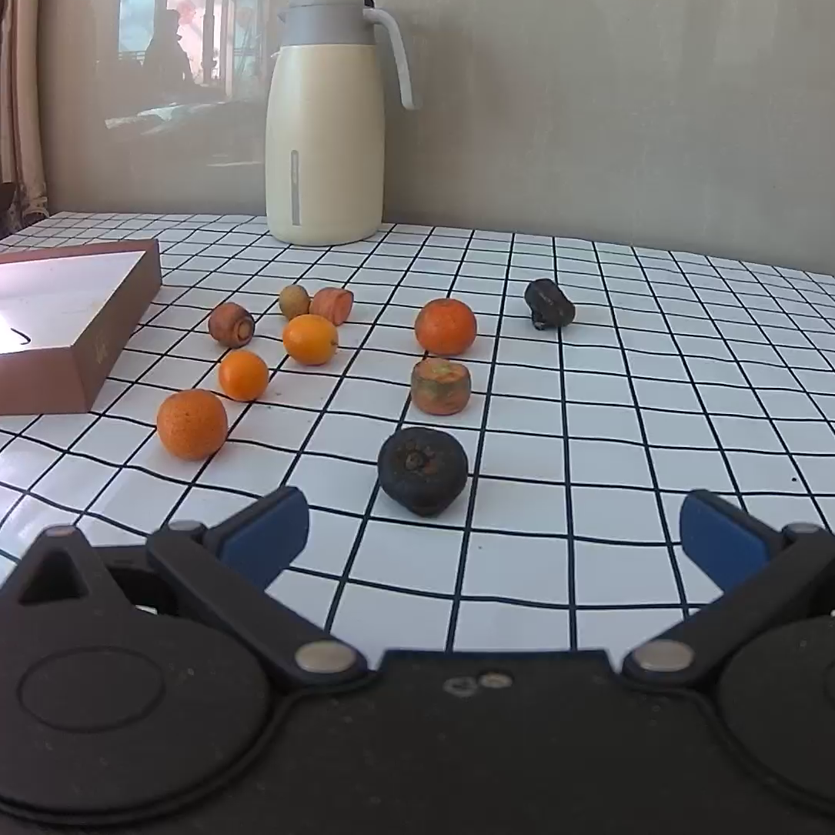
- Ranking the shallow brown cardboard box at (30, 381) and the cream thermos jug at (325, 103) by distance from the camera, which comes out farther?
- the cream thermos jug
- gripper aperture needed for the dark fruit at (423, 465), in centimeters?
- 4.2 cm
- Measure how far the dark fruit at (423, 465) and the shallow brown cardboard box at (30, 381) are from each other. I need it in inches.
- 10.2 in
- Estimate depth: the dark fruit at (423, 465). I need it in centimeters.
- 25.8 cm
